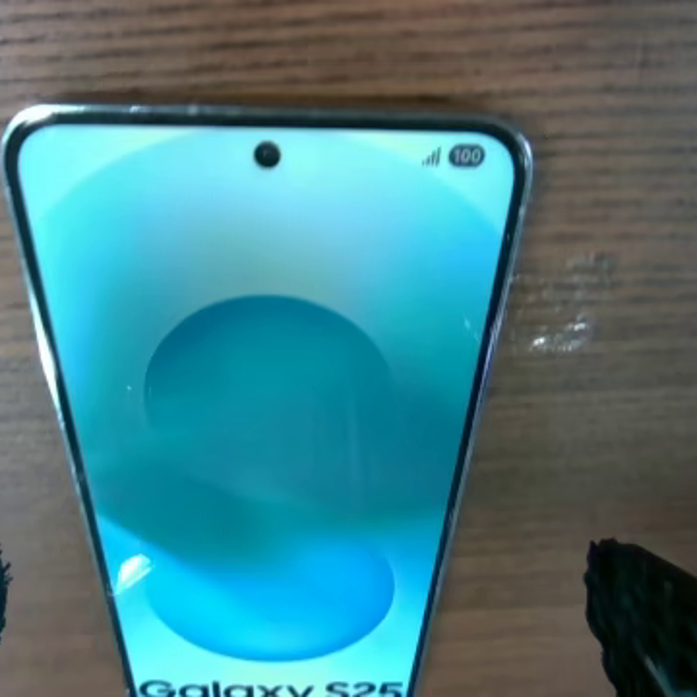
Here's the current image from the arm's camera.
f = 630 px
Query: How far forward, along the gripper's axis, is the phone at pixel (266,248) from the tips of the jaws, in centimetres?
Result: 1.8 cm.
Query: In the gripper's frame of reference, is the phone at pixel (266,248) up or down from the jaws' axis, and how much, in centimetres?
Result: 4.5 cm up.
